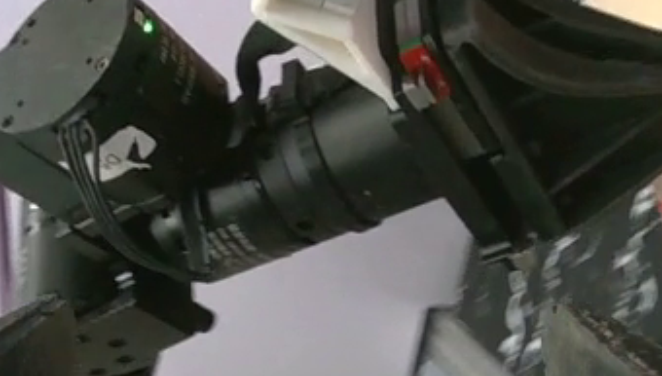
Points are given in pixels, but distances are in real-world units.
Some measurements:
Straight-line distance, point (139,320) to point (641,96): 7.5 inches.
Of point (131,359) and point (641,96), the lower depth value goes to point (641,96).
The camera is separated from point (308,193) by 11.1 inches.
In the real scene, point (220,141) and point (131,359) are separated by 4.3 inches, point to point.
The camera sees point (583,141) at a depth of 11.0 inches.
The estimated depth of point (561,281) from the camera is 30.1 inches.
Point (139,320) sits 12.1 inches from the camera.
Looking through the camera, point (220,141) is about 10.9 inches away.
